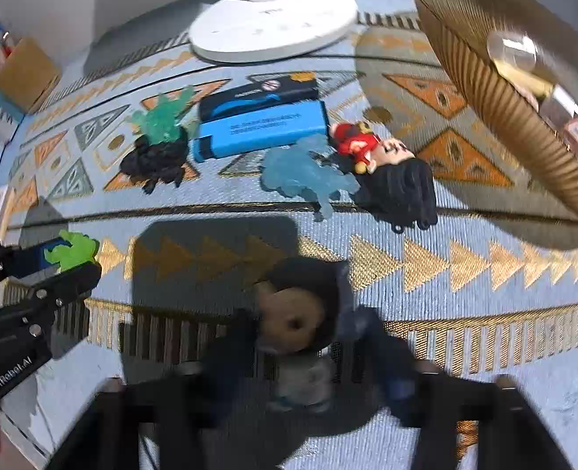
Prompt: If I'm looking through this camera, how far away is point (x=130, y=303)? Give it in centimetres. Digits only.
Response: 14.0

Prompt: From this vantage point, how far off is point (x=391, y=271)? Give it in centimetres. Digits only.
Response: 12.6

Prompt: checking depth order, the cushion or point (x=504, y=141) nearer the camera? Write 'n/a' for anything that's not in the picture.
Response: n/a

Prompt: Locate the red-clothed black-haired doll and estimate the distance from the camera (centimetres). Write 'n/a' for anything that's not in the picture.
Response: (x=390, y=166), 11.3 cm

